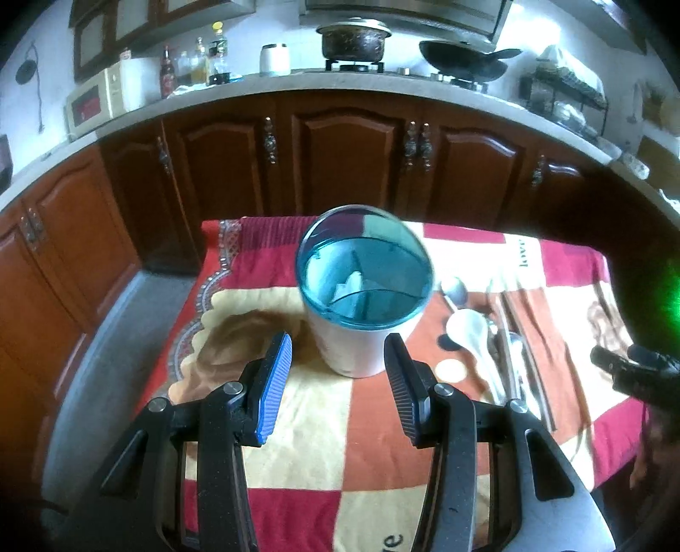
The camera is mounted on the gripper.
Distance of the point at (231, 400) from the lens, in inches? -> Approximately 2.8 in.
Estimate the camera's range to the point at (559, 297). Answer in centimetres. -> Approximately 34.2 cm.
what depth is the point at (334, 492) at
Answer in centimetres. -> Approximately 17.8 cm.
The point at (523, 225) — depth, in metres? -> Approximately 0.745 m.
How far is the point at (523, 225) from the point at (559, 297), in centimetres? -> Approximately 53.1 cm.
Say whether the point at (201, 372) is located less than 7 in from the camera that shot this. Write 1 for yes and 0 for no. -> 0
